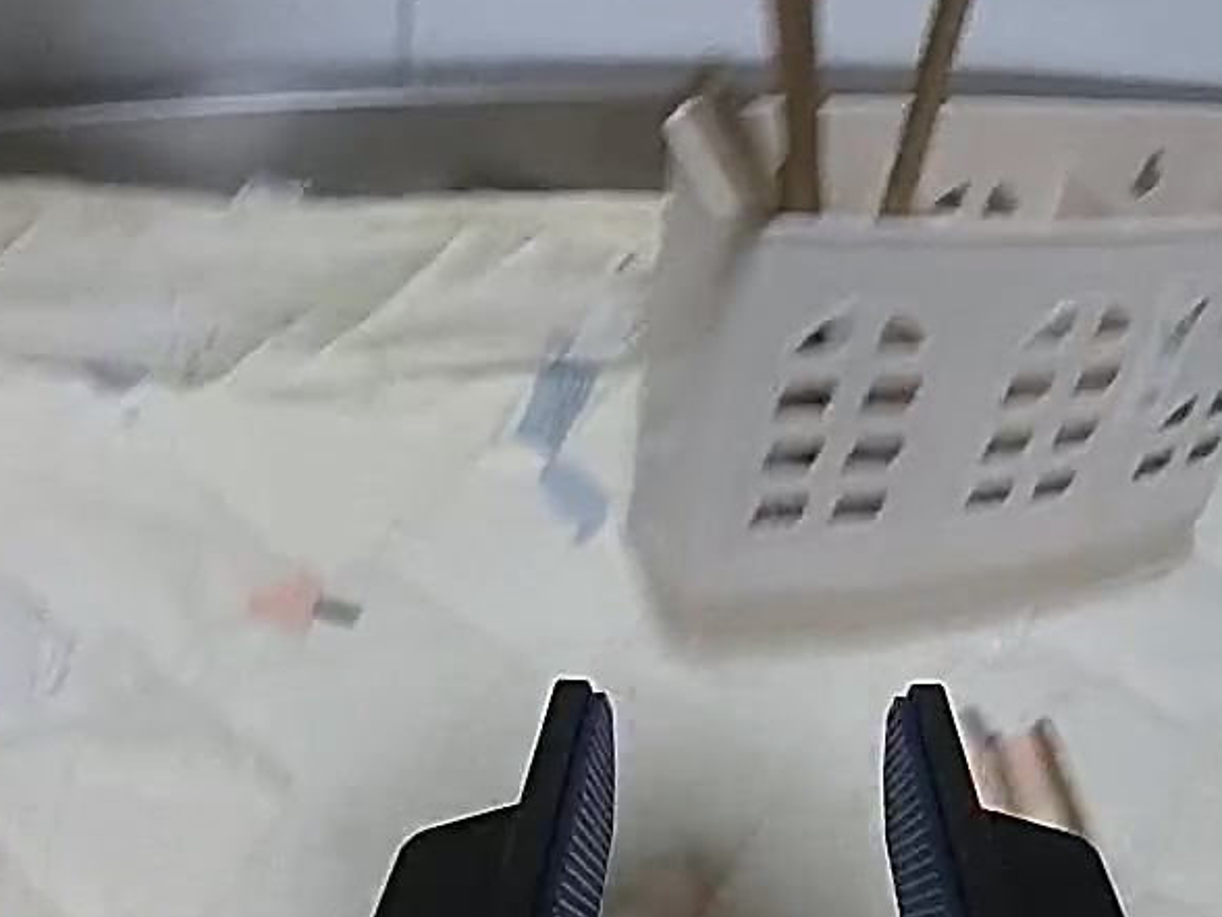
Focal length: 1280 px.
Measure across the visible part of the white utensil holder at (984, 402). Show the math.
Actual span: about 15.1 cm
Edge pixels: (957, 615), (964, 101)
Apparent span = sqrt((964 - 957)^2 + (615 - 101)^2) = 514 px
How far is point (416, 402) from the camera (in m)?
0.409
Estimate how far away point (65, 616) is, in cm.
32.5
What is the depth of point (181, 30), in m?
0.367
